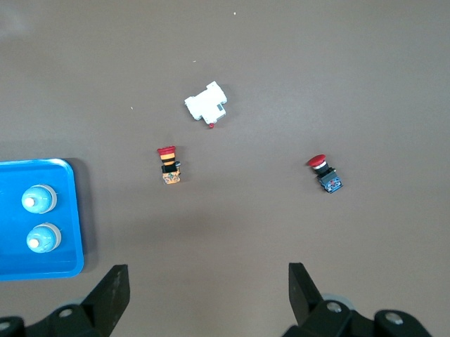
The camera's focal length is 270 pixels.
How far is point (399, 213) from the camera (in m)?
0.59
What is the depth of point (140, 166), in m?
0.59
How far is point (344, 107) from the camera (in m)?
0.57
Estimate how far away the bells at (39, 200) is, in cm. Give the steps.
True size ≈ 6.2 cm
Edges: (39, 184), (39, 213)
Apparent size = 213 − 184 = 29 px
Distance = focal length × true size / apparent size = 270 × 6.2 / 29 = 57.7 cm
